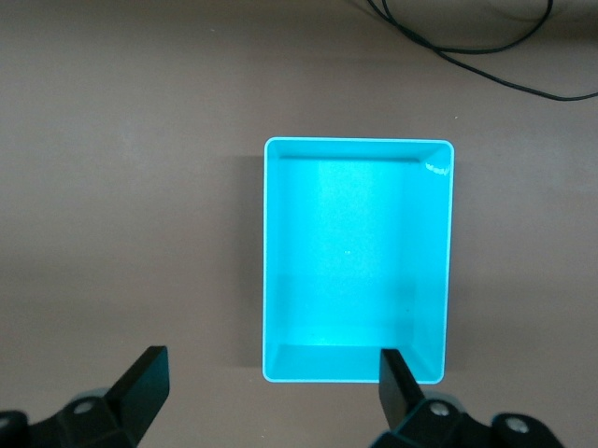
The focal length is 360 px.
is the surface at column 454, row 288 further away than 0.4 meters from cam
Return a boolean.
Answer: True
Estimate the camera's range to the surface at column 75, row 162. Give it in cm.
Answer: 55.6 centimeters
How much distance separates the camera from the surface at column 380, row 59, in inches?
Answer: 21.5 inches
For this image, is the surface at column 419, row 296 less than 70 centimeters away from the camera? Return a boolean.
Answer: True
